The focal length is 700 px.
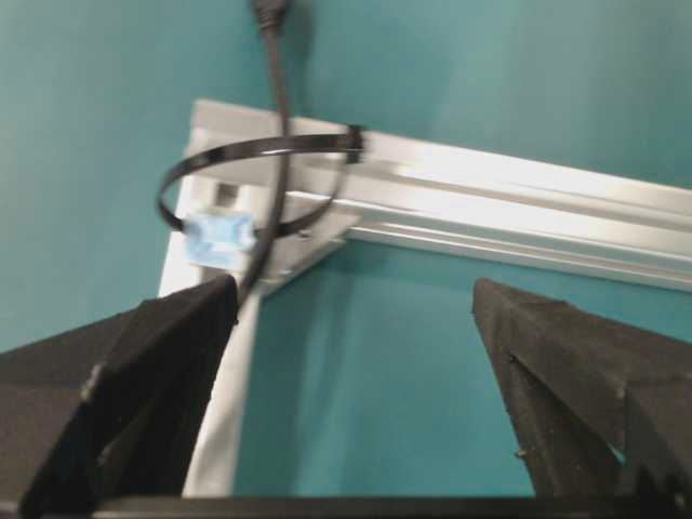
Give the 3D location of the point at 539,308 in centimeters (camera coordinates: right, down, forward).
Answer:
(3.4, 0.7, 12.2)

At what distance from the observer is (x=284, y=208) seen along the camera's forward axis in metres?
0.220

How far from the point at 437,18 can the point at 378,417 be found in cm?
17.4

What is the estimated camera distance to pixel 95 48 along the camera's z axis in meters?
0.266

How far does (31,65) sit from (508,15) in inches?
7.82

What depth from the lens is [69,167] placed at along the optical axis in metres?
0.247

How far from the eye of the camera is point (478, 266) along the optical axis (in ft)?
0.865

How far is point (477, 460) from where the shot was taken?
23.7 centimetres

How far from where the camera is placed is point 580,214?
0.810ft

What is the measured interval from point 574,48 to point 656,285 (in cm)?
11.4

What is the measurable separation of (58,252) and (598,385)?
19.4cm

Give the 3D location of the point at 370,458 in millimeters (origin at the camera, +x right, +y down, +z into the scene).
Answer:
(9, 62, 231)

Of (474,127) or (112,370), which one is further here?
(474,127)

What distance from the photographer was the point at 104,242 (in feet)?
0.786

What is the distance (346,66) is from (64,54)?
10.8 cm

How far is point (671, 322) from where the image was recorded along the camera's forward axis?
10.67 inches

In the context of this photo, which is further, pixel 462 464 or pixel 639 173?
pixel 639 173

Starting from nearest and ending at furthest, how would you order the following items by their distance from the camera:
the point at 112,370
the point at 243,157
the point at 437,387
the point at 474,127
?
the point at 112,370, the point at 243,157, the point at 437,387, the point at 474,127

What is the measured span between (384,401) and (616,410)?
156mm

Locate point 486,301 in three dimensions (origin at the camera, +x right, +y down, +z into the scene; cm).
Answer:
(3.0, 0.7, 14.5)

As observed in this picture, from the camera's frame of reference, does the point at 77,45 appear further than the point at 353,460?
Yes

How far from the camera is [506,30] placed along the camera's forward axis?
308 millimetres

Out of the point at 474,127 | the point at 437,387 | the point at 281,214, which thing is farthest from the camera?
the point at 474,127
